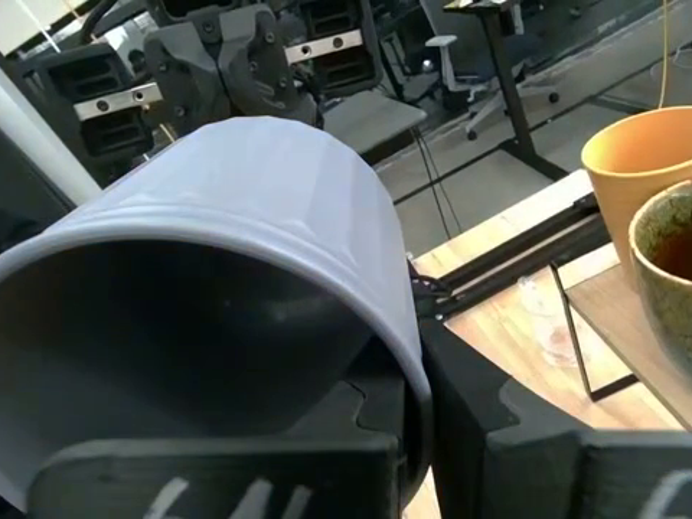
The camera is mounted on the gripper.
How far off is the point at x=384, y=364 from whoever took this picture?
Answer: about 7.9 cm
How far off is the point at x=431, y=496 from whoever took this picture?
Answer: about 47.0 cm
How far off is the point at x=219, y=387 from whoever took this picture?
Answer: about 14.6 cm
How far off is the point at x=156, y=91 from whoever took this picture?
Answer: about 27.1 cm
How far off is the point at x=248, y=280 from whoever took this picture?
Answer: about 16.2 cm
